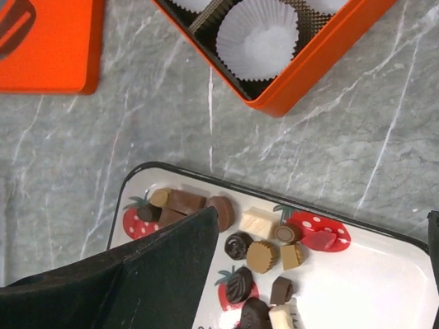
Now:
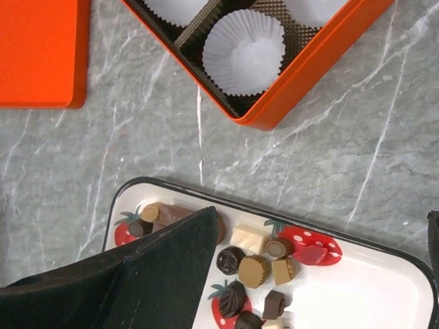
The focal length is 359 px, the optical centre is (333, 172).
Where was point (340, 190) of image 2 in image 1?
[350, 177]
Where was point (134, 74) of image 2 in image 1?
[146, 61]
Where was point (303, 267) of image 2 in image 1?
[311, 253]
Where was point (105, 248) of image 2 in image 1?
[111, 236]
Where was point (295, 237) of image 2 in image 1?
[304, 223]
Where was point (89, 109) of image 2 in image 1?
[101, 95]
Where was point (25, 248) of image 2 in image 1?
[32, 233]
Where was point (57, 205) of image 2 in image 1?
[66, 190]
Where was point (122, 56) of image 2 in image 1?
[135, 43]
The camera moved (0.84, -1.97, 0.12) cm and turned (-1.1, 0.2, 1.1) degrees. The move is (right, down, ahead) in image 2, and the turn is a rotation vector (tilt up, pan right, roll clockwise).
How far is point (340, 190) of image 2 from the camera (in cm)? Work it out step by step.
Match in image 1: (350, 177)
Lens distortion: small
With the camera's turn undone = (350, 177) rotated by (1.1, -0.2, -1.1) degrees = (349, 170)
Shift in y = 170 - 190 = -20 px
Pixels from centre = 170 - 172 = -2 px
Depth = (focal length * move down - pixels from centre * move ahead) / shift = (359 * (-1.97) - (-2) * 0.12) / (-20) = (-707.23 - (-0.24)) / (-20) = -706.99 / (-20) = 35.3 cm
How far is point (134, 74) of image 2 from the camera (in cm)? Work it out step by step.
Match in image 1: (146, 61)
Lens distortion: small
With the camera's turn undone = (146, 61) rotated by (1.1, -0.2, -1.1) degrees = (141, 57)
Shift in y = 57 - 74 = -17 px
Pixels from centre = 57 - 172 = -115 px
Depth = (focal length * move down - pixels from centre * move ahead) / shift = (359 * (-1.97) - (-115) * 0.12) / (-17) = (-707.23 - (-13.8)) / (-17) = -693.43 / (-17) = 40.8 cm
